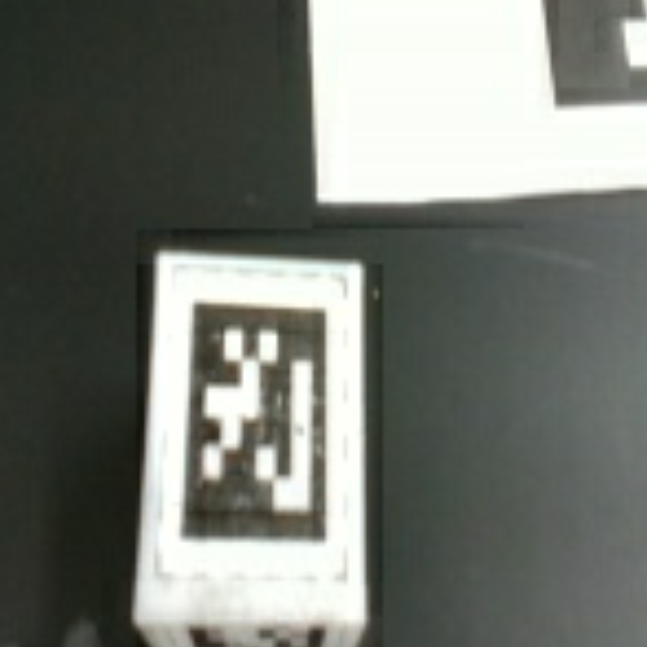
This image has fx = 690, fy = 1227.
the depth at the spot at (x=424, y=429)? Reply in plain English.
The distance from the camera to the spot at (x=424, y=429) is 13.2 centimetres.
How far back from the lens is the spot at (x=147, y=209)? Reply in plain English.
The estimated depth of the spot at (x=147, y=209) from the camera is 13.9 centimetres.
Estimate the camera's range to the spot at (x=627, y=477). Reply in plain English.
From the lens, the spot at (x=627, y=477) is about 13.2 centimetres away.
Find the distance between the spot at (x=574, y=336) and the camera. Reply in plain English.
The spot at (x=574, y=336) is at a depth of 13.8 centimetres.
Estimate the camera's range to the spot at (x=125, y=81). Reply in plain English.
From the look of it, the spot at (x=125, y=81) is 14.4 centimetres from the camera.
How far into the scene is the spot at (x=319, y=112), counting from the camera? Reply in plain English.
The range from the camera to the spot at (x=319, y=112) is 14.6 centimetres.
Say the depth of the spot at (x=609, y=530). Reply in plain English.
The camera is separated from the spot at (x=609, y=530) by 13.0 centimetres.
